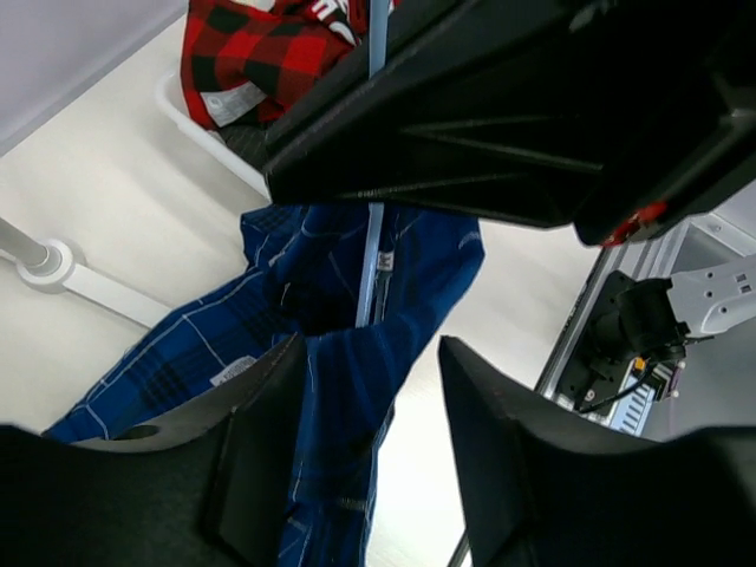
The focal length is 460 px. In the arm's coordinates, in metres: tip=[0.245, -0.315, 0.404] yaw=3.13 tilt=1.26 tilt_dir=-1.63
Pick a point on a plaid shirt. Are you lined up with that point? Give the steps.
Plaid shirt: at (251, 59)
Where the gripper would land if lowered vertically: (373, 347)
Error right in the picture ≈ -0.099 m
Error up in the picture ≈ 0.357 m
Picture right, in the arm's axes = (cos(yaw), sin(yaw)) = (cos(3.13), sin(3.13)) = (-1.000, 0.012)
Picture up, in the arm's axes = (-sin(yaw), cos(yaw)) = (-0.012, -1.000)
Move = error right · picture right + error up · picture up = -0.099 · (-1.000, 0.012) + 0.357 · (-0.012, -1.000) = (0.095, -0.358) m
Goal = tip + move = (0.245, -0.315) + (0.095, -0.358) = (0.340, -0.673) m
Distance to move = √(0.095² + (-0.358)²) = 0.370 m
Lined up (within 0.02 m)? 0.370 ≥ 0.02, so no
